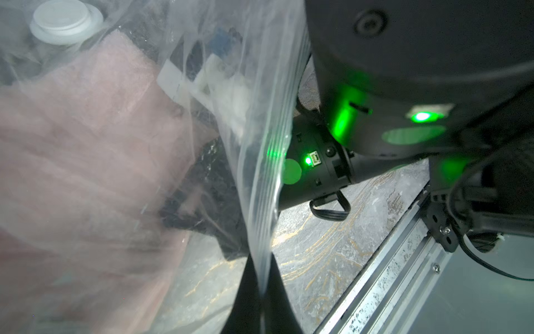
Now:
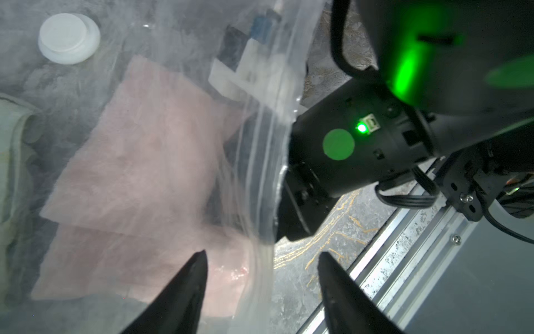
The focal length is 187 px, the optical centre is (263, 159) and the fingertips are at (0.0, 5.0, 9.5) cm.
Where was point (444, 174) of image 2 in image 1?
[427, 207]
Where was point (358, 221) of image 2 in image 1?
[356, 243]
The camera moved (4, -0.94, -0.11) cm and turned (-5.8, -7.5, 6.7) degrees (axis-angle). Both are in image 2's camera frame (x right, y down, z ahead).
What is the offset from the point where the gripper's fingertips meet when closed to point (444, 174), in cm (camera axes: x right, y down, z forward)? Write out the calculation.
In image 1: (427, 207)
Lens distortion: small
Corrected for the turn = (427, 207) rotated by (5.8, 7.5, -6.7) degrees = (477, 169)
Shift in x = 477 - 444 = 33 px
Pixels from centre = 477 - 263 = 214 px
Depth = (focal length · move right - pixels from centre · move ahead) / shift = (187 · 4 - 214 · (-0.11)) / 33 = (748 - (-23.54)) / 33 = 771.54 / 33 = 23.4 cm
Right of the camera = (x - centre x) · depth / focal length = (444 - 263) · 23.4 / 187 = 22.6 cm
Down from the camera = (y - centre y) · depth / focal length = (174 - 159) · 23.4 / 187 = 1.9 cm
From the fingertips = (right, down, depth) - fingertips = (22.6, 1.9, 23.4) - (0.0, 5.0, 9.5) = (22.6, -3.1, 13.9) cm
Would closing now pinch that exact spot? no
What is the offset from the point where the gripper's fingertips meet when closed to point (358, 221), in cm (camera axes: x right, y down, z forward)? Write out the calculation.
In image 1: (356, 243)
Lens distortion: small
Corrected for the turn = (356, 243) rotated by (5.8, 7.5, -6.7) degrees = (393, 214)
Shift in x = 393 - 358 = 35 px
Pixels from centre = 393 - 263 = 130 px
Depth = (focal length · move right - pixels from centre · move ahead) / shift = (187 · 4 - 130 · (-0.11)) / 35 = (748 - (-14.3)) / 35 = 762.3 / 35 = 21.8 cm
Right of the camera ≈ 11.1 cm
Down from the camera ≈ 6.7 cm
From the fingertips = (right, down, depth) - fingertips = (11.1, 6.7, 21.8) - (0.0, 5.0, 9.5) = (11.1, 1.7, 12.3) cm
Would closing now pinch that exact spot? no
